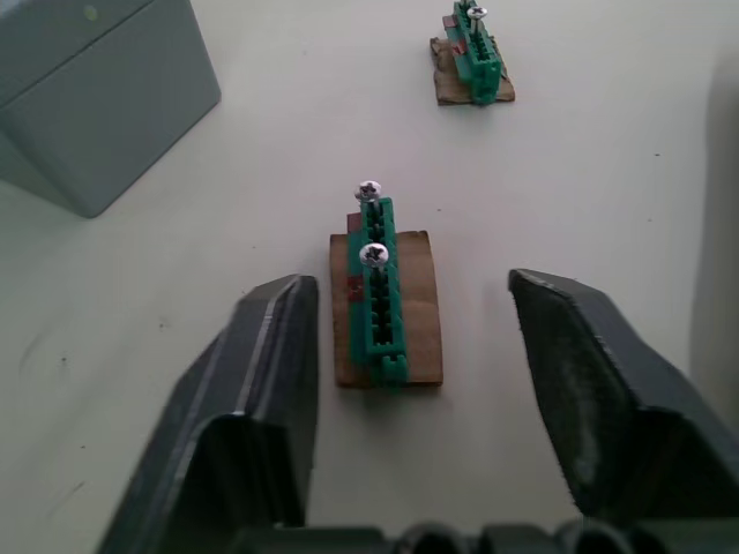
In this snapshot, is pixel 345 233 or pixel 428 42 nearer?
pixel 345 233

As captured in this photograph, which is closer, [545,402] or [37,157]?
[545,402]

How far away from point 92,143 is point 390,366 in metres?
0.106

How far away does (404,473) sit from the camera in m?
0.091

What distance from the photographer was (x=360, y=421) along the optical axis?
0.098m

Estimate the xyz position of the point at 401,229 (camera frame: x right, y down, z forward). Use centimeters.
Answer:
(0.9, -1.2, 12.7)

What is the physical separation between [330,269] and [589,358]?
6.6cm

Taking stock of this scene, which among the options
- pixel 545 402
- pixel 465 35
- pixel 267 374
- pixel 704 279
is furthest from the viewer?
pixel 465 35

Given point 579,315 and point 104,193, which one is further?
point 104,193

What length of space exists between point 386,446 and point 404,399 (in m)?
0.010

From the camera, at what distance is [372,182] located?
0.118 metres

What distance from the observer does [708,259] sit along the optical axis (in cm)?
11.6

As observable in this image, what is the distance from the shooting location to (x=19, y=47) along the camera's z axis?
4.07 inches

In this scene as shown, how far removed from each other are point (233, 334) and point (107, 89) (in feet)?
0.317

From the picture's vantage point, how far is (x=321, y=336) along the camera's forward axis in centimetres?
11.0

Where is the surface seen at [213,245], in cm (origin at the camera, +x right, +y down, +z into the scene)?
(-4.5, -0.8, 13.0)

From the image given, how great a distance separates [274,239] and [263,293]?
42mm

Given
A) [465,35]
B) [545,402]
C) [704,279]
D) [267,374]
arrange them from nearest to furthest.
[267,374] < [545,402] < [704,279] < [465,35]

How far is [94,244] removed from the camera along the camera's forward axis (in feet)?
0.438

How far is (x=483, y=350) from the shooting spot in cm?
10.4

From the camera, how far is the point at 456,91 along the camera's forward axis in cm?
15.6

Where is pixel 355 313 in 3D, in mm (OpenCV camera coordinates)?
(-3, 9, 100)

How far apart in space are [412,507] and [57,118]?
0.414 feet
